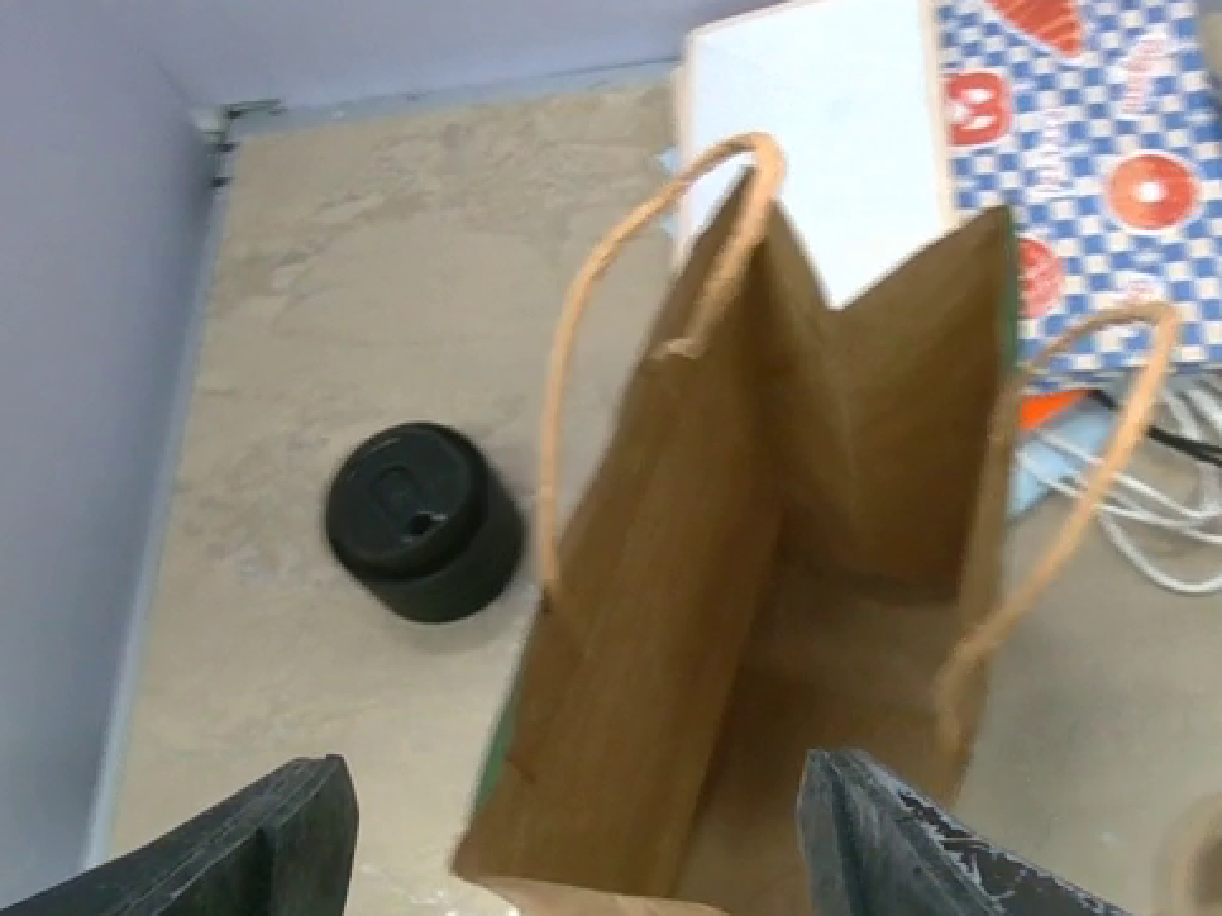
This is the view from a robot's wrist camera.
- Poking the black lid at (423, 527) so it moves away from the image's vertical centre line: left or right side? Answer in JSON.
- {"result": "right"}
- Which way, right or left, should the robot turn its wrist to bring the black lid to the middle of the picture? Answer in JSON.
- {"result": "left"}
